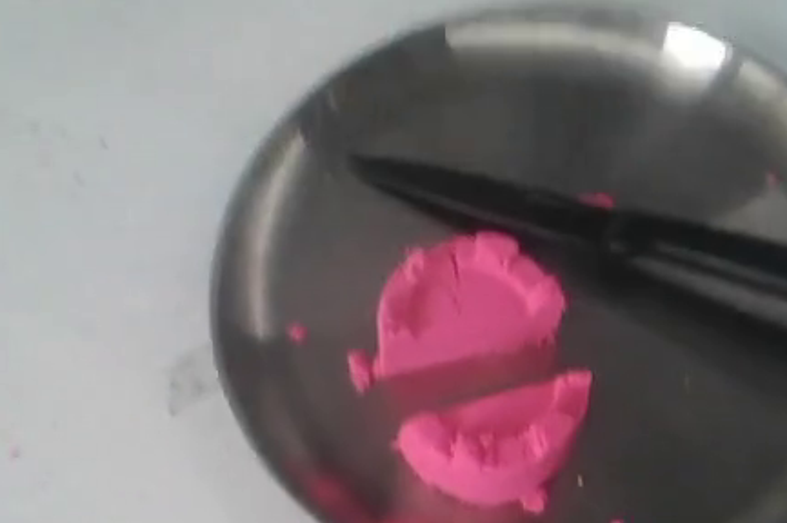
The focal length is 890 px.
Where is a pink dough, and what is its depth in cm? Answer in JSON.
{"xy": [486, 451], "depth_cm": 29.0}
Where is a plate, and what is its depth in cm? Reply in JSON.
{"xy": [729, 438], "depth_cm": 31.7}
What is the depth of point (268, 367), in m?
0.340
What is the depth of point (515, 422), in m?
0.294
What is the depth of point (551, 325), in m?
0.328
